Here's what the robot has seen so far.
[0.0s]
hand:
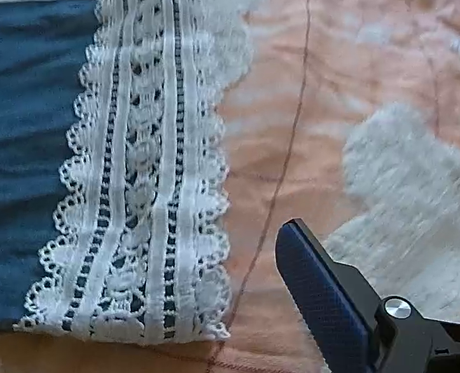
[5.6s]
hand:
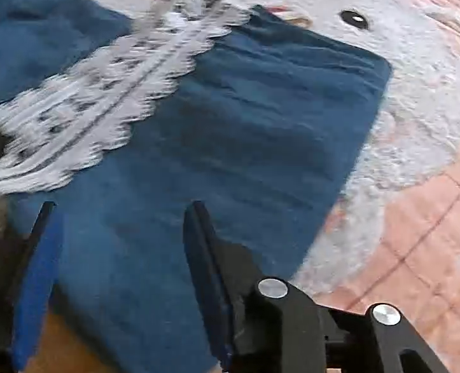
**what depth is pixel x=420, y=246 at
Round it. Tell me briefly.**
Approximately 0.19 meters.

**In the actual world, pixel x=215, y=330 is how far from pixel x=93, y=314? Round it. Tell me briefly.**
0.07 meters or so.

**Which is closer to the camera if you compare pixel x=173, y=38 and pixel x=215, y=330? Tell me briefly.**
That's pixel x=215, y=330.

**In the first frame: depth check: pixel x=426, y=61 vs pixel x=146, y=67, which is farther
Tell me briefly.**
Pixel x=426, y=61, it's more distant.

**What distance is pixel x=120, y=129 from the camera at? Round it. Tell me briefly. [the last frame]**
Pixel x=120, y=129 sits about 0.19 meters away.

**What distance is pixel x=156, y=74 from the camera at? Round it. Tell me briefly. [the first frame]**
Estimated at 0.17 meters.

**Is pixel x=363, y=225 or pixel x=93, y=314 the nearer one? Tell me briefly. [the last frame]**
Pixel x=93, y=314 is closer.

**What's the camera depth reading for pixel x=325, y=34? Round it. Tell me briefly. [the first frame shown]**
0.21 meters from the camera.

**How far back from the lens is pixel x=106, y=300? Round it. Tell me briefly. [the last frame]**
Close to 0.14 meters.

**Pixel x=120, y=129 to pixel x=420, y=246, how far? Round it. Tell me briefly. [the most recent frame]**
Somewhere around 0.17 meters.

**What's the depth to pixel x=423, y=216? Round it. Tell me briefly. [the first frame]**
About 0.15 meters.

